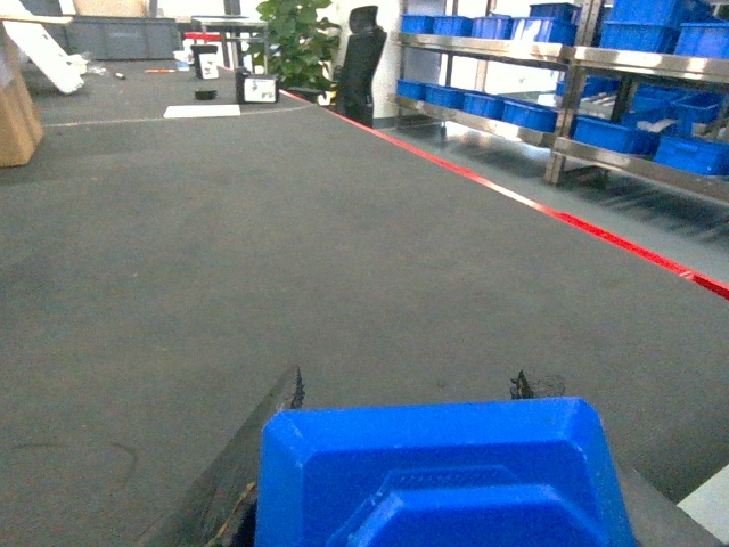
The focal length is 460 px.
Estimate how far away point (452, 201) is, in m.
0.814
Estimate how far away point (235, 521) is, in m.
0.065
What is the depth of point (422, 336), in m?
0.464
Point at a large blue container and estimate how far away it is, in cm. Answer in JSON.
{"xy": [509, 473], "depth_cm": 6.0}
